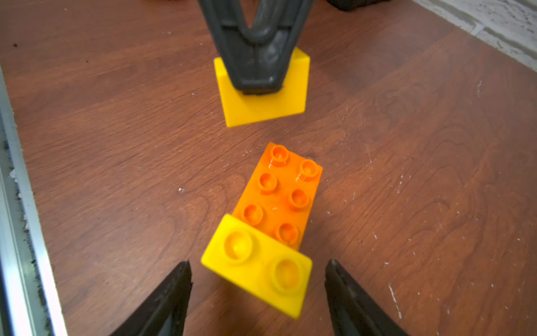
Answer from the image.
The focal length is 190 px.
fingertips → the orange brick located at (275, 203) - 0.036 metres
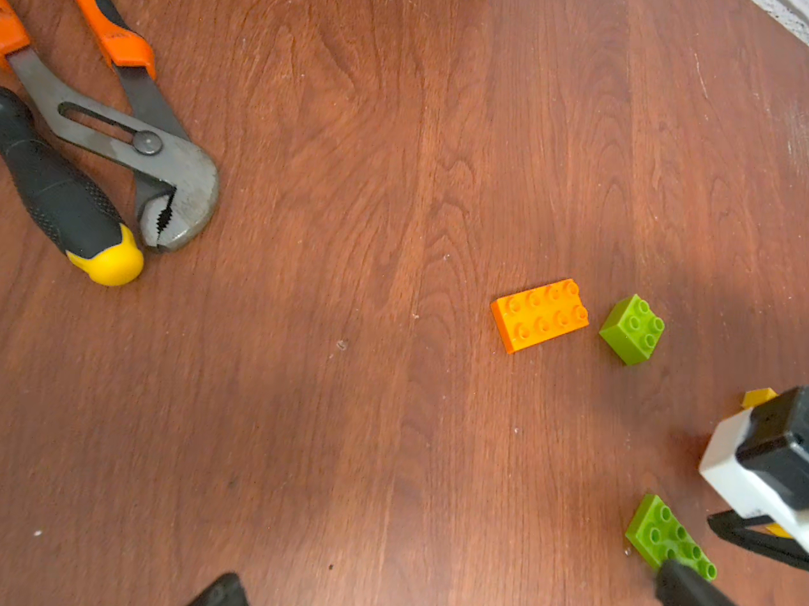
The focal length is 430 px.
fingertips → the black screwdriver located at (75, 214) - 0.199 metres
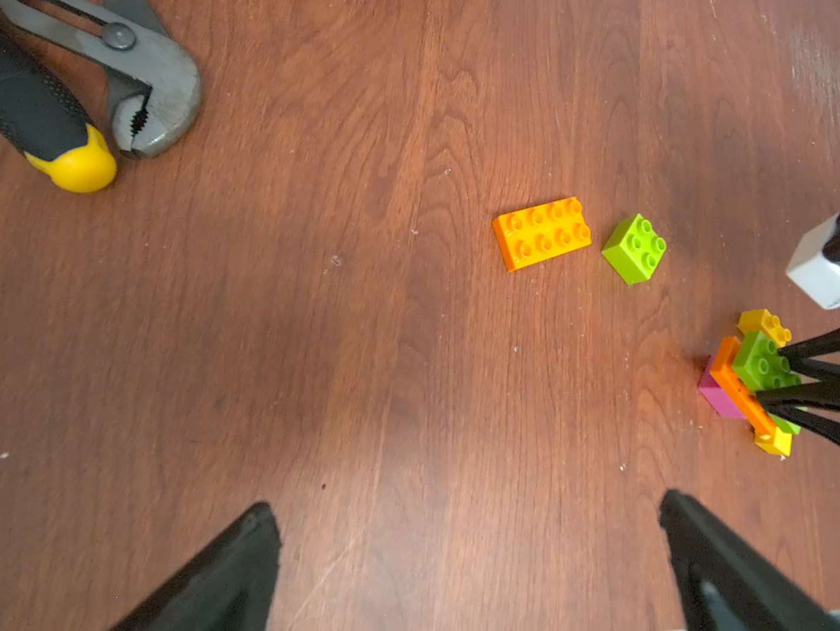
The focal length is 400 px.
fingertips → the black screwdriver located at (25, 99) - 0.206 metres
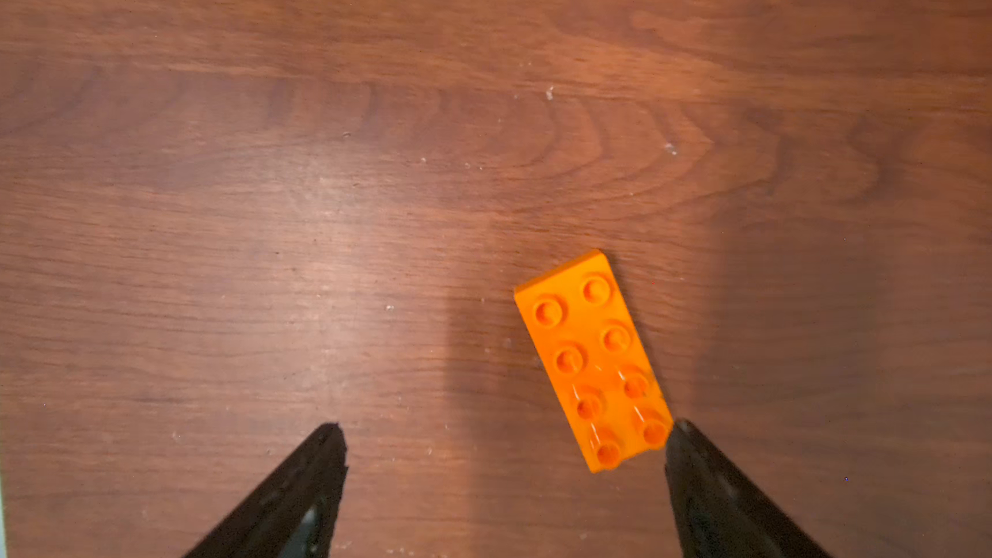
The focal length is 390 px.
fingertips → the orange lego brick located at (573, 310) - 0.044 metres
